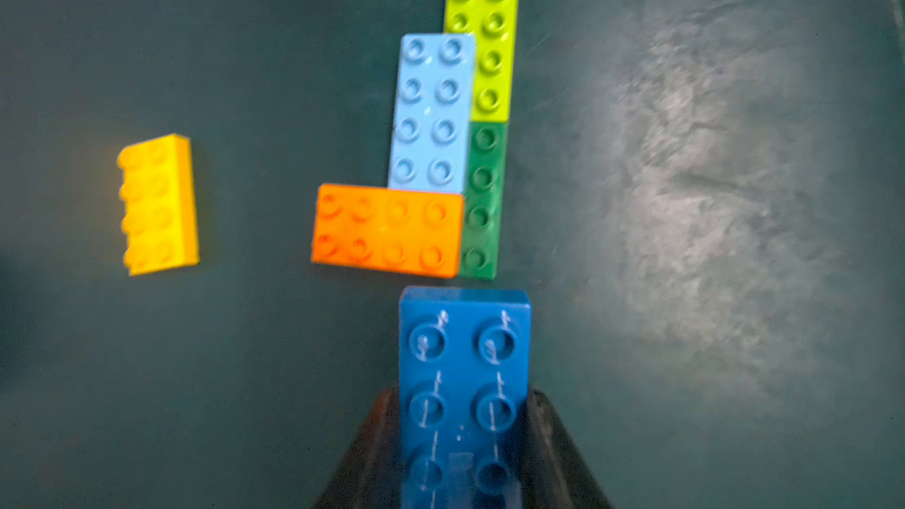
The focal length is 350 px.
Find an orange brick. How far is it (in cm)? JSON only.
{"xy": [387, 229], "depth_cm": 14.5}
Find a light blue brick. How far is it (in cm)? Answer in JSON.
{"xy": [433, 113], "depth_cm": 14.6}
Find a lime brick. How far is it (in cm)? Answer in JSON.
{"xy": [483, 43], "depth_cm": 15.4}
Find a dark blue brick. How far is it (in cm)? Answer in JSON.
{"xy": [464, 345], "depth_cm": 8.1}
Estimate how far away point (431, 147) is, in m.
0.146
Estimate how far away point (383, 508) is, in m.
0.068
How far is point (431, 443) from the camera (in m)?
0.081
